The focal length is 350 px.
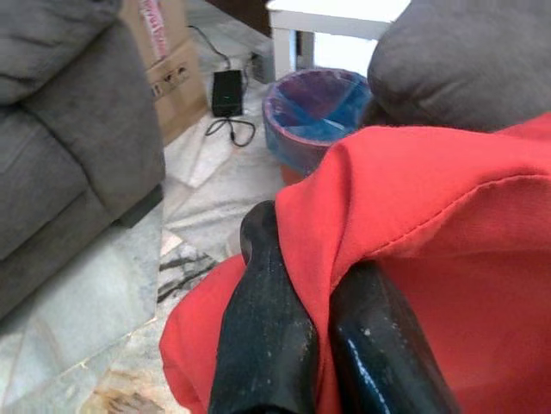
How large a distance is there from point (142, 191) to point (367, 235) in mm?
819

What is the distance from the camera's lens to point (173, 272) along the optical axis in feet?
2.643

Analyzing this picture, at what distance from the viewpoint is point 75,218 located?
2.270 ft

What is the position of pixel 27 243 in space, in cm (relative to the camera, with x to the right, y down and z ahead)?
(-45.4, 6.8, 63.0)

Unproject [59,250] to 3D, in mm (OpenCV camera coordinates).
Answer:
(-439, 89, 699)

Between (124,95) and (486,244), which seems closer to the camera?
(486,244)

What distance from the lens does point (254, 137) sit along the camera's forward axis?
1.049 meters

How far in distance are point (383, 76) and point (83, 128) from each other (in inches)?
20.48

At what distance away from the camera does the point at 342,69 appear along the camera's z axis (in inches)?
31.25

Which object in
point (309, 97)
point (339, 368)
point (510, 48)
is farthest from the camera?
point (309, 97)

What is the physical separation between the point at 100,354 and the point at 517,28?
2.794 ft

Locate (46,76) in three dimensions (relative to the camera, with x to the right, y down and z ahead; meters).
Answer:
(-0.341, -0.191, 0.510)

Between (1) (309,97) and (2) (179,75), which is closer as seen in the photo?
(1) (309,97)

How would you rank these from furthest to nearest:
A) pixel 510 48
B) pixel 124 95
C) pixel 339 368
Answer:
1. pixel 124 95
2. pixel 510 48
3. pixel 339 368

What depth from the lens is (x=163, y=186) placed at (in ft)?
3.111

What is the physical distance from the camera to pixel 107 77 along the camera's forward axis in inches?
24.05

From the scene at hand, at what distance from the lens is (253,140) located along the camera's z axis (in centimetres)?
104.6

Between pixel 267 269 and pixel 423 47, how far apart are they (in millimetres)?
373

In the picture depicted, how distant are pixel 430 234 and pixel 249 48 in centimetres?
138.2

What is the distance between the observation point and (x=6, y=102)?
0.505 metres

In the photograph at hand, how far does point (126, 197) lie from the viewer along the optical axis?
2.542ft

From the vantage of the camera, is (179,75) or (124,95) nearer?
(124,95)
